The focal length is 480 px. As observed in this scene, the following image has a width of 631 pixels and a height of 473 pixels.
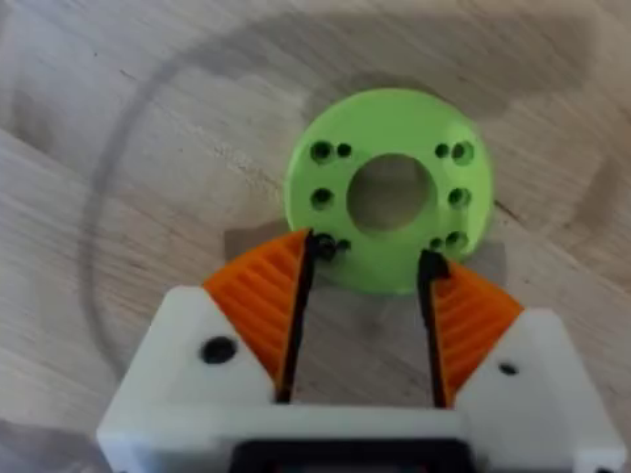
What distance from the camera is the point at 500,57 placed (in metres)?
0.200

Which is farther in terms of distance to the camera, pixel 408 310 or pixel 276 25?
pixel 408 310

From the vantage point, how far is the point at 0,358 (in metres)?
0.238

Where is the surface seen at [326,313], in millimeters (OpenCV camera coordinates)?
(6, 37, 233)

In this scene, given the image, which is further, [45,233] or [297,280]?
[45,233]

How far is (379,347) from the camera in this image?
0.238 meters

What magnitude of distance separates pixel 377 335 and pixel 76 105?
0.550 feet

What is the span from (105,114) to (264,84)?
0.067 m

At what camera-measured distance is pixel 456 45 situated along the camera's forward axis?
19.8 centimetres

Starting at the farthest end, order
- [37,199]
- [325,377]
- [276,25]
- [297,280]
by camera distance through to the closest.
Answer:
[325,377], [37,199], [276,25], [297,280]

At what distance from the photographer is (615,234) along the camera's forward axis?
0.222 metres

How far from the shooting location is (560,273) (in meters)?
0.228

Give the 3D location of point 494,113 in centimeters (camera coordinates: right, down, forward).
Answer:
(7.9, -5.4, 20.6)

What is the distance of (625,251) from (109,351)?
0.833 ft

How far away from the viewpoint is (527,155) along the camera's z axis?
21.1cm

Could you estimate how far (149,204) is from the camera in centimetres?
21.8

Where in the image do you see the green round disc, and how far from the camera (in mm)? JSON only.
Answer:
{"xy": [388, 191], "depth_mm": 212}

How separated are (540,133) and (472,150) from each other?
42 millimetres
